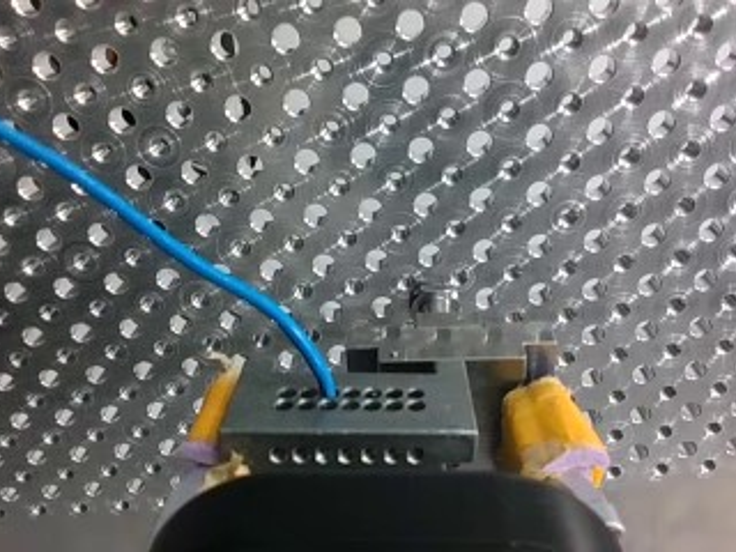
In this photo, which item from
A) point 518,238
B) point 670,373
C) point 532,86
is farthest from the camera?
point 670,373

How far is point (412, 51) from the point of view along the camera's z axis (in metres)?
0.23

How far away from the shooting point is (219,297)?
0.27 meters

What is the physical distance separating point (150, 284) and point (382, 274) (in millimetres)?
88

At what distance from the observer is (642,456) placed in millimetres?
302

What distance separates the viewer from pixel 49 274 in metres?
0.27

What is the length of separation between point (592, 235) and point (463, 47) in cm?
8.4

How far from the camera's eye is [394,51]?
0.23m

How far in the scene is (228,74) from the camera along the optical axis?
0.759 ft

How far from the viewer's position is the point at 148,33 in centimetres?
22.7

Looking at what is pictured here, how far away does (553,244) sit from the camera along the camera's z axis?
0.26 meters

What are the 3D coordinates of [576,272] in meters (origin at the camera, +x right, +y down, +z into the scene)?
(0.079, -0.001, 0.262)

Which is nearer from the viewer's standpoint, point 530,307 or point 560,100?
point 560,100

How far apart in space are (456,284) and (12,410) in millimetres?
190

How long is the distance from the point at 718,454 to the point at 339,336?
0.577ft

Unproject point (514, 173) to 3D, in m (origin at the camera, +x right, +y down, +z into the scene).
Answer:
(0.052, -0.036, 0.245)

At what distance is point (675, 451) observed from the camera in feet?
0.98

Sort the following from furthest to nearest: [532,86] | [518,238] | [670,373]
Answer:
[670,373] → [518,238] → [532,86]

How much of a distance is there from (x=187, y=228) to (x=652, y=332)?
0.602 ft

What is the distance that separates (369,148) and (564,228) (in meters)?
0.08

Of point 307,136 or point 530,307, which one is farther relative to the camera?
point 530,307

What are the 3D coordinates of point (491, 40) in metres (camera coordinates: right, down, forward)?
(0.040, -0.076, 0.225)

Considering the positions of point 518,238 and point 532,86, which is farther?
point 518,238
